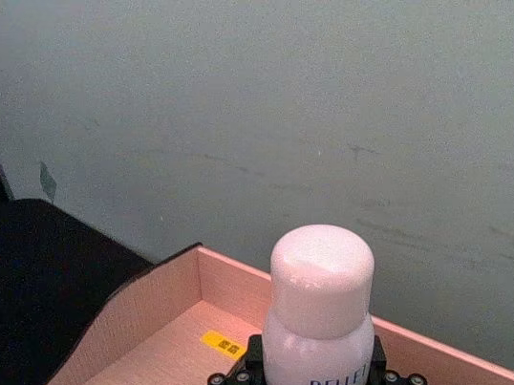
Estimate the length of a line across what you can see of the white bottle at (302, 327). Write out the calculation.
True size ≈ 3.7 cm
Opposite edges: (265, 327), (372, 327)
Size in the image = 372 - 265 = 107 px
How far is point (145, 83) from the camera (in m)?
0.409
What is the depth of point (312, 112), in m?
0.298
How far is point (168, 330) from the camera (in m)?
0.301
